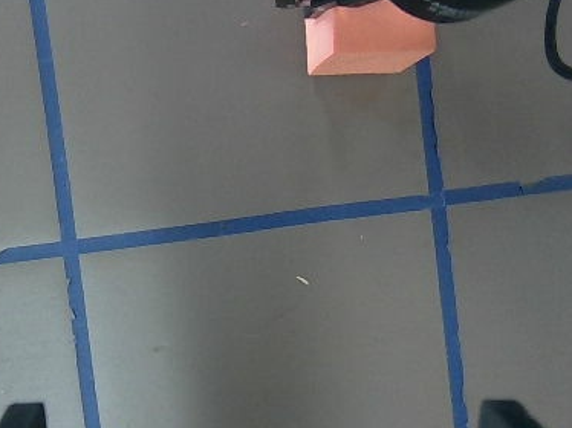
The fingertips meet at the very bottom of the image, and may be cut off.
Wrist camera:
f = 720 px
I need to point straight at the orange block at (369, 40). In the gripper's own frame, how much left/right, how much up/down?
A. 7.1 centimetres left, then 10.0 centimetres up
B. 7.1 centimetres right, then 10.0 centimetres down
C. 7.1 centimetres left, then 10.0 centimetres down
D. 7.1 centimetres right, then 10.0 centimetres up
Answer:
D
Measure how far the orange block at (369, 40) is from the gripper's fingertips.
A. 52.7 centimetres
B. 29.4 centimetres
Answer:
B
